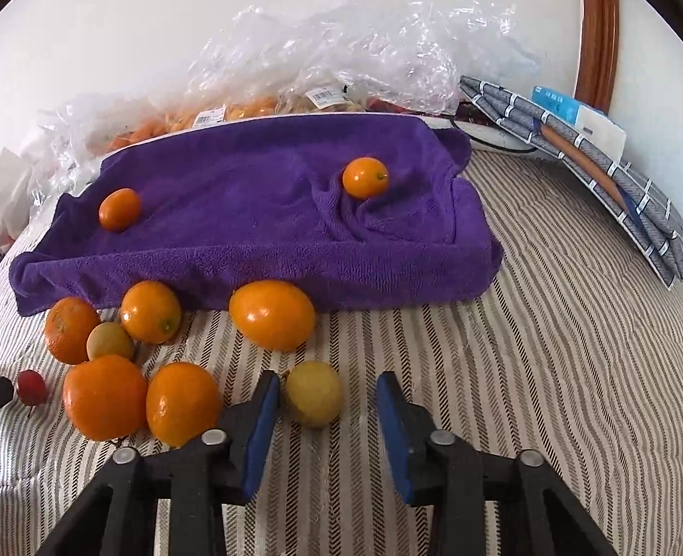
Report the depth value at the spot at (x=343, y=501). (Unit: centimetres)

approx. 9.1 cm

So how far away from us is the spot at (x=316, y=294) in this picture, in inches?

approx. 5.6 in

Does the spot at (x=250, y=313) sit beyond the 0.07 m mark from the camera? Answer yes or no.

yes

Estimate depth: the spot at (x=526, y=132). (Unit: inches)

approx. 10.1 in

